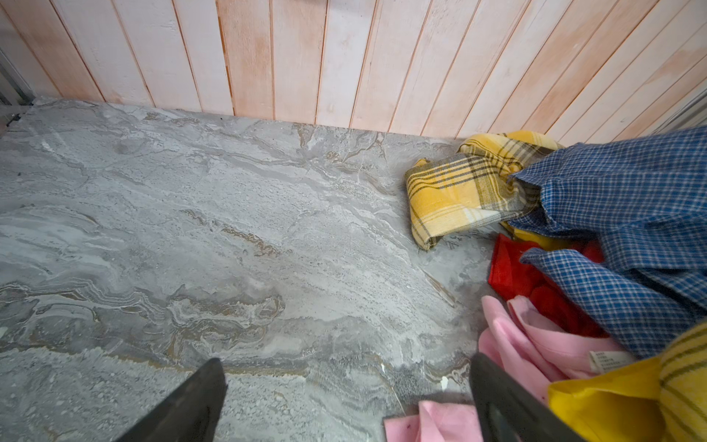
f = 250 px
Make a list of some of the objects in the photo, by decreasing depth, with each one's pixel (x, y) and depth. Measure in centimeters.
yellow cloth: [471, 188], 31.2 cm
yellow cloth: [548, 244], 31.0 cm
red cloth: [510, 278], 30.0 cm
pink cloth: [533, 350], 21.5 cm
pink cloth: [435, 422], 20.0 cm

